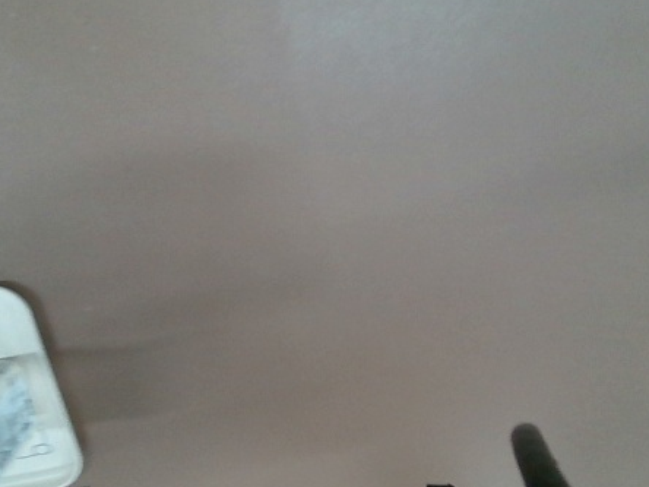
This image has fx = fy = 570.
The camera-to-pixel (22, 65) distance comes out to 45cm.
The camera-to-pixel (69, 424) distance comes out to 53cm.
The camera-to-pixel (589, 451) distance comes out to 62cm.
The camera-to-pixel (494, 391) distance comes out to 58cm.
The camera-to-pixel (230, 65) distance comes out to 47cm.
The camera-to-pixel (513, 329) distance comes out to 57cm.
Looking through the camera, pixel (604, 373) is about 60cm away.
